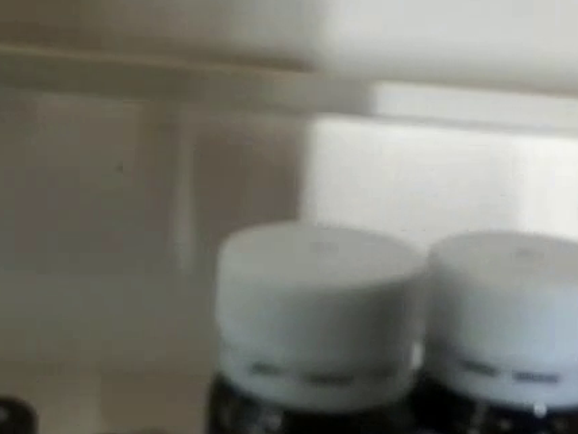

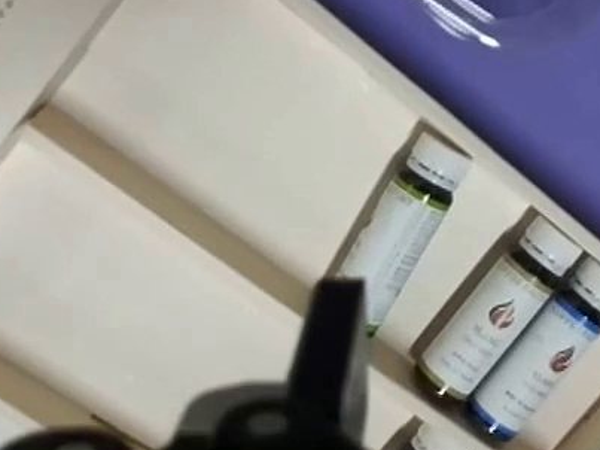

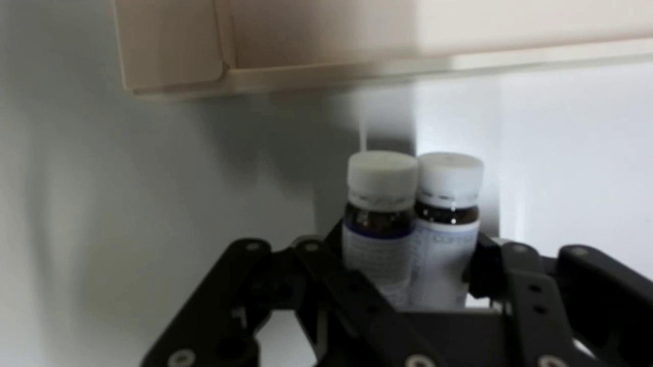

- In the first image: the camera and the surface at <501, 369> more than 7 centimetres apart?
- yep
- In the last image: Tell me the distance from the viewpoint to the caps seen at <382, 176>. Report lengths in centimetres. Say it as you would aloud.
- twelve centimetres
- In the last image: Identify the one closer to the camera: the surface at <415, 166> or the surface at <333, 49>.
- the surface at <415, 166>
